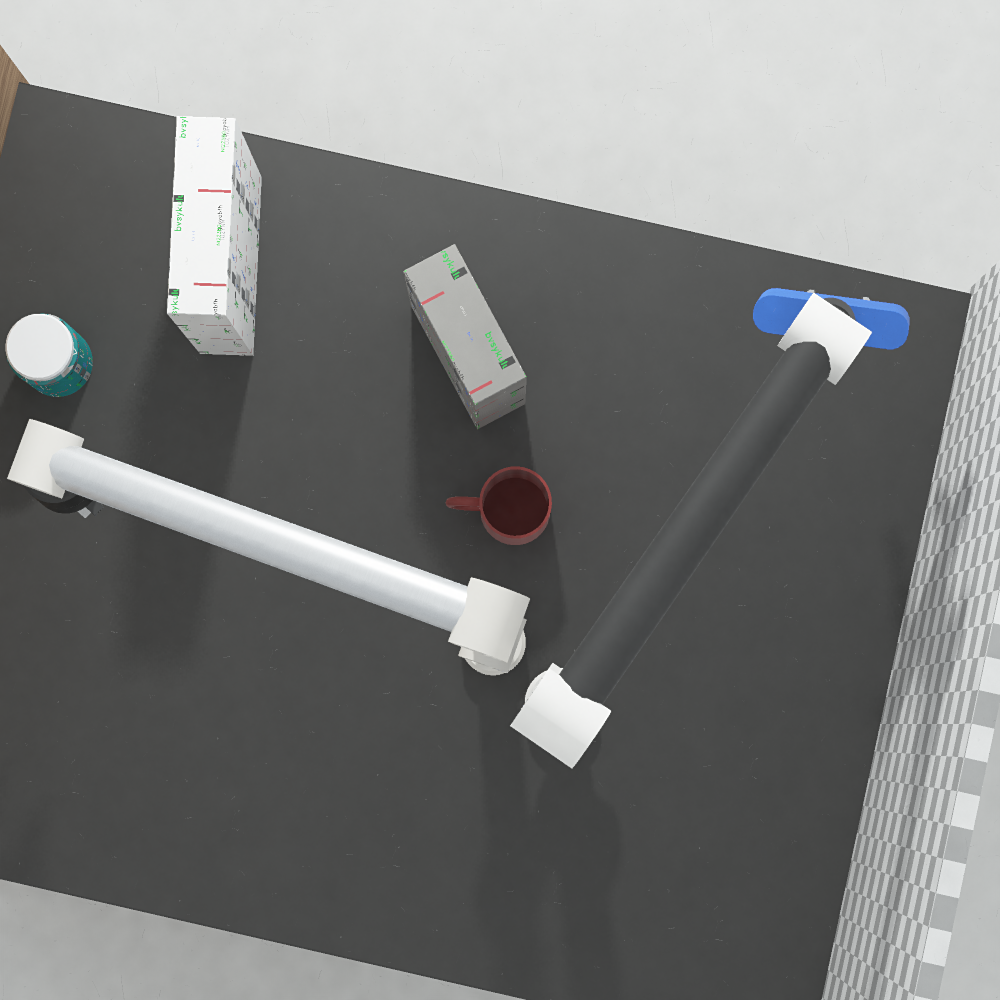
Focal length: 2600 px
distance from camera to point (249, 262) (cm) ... 278
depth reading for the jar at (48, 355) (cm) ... 273
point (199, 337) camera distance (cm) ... 273
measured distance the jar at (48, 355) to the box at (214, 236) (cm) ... 26
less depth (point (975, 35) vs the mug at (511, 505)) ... mug at (511, 505)
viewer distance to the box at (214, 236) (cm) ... 258
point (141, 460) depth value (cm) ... 285
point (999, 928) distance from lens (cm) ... 340
